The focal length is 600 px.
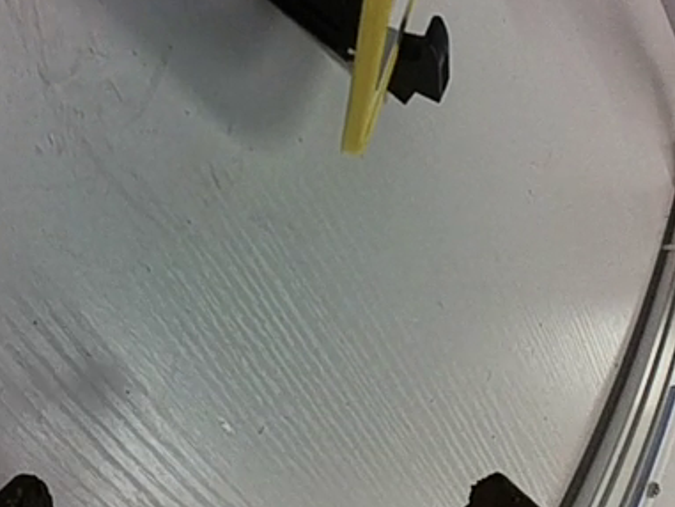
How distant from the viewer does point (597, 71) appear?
372 mm

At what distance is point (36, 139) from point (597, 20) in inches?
15.37

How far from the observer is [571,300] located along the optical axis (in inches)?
12.28

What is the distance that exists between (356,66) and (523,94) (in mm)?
195

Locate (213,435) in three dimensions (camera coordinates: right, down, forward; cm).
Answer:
(-3.5, 5.3, 16.6)

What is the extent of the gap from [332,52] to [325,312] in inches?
3.60

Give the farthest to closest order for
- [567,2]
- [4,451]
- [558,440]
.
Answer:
[567,2]
[558,440]
[4,451]

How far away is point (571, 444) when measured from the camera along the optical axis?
0.31 metres

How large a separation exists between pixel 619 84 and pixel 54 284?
15.79 inches

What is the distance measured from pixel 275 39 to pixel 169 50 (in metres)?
0.04

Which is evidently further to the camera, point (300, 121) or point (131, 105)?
point (300, 121)

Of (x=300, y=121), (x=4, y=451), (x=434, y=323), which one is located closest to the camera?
(x=4, y=451)

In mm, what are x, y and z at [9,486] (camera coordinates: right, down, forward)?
(-51, 39, 82)

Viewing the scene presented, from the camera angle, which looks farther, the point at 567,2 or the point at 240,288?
the point at 567,2

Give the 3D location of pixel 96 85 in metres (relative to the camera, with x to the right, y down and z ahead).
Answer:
(-0.065, -0.045, 0.149)

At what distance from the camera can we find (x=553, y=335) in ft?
0.97

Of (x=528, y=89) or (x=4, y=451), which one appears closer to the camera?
(x=4, y=451)

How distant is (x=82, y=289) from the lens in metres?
0.14

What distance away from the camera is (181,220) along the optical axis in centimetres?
16.4

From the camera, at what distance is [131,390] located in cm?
15.0

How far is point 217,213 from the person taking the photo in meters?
0.17

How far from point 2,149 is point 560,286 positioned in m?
0.27

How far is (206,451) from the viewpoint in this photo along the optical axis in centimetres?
16.4
